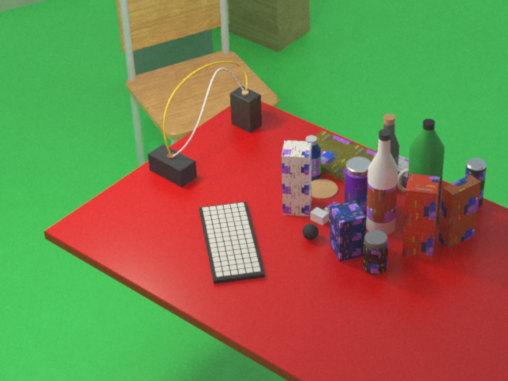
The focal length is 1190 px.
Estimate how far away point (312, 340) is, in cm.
281.1
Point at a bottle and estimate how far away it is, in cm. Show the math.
Position in the image: (382, 187)
Opposite edges: (367, 180), (397, 182)
Size in pixels = √((397 − 367)² + (182 − 180)²) = 30 px
True size ≈ 7.4 cm
Distance = focal length × true size ÷ size in pixels = 1190 × 7.4 ÷ 30 = 293.5 cm
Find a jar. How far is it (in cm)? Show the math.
Position in the image: (375, 252)
Opposite edges: (375, 230), (375, 274)
Size in pixels = 274 − 230 = 44 px
True size ≈ 11.1 cm
Distance = focal length × true size ÷ size in pixels = 1190 × 11.1 ÷ 44 = 300.2 cm
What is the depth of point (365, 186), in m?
3.109
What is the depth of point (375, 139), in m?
4.781
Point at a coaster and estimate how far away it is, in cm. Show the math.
Position in the image: (323, 189)
Opposite edges: (311, 189), (337, 189)
Size in pixels = 337 − 311 = 26 px
True size ≈ 7.2 cm
Distance = focal length × true size ÷ size in pixels = 1190 × 7.2 ÷ 26 = 329.5 cm
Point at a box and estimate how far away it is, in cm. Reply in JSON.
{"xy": [459, 211], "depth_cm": 299.7}
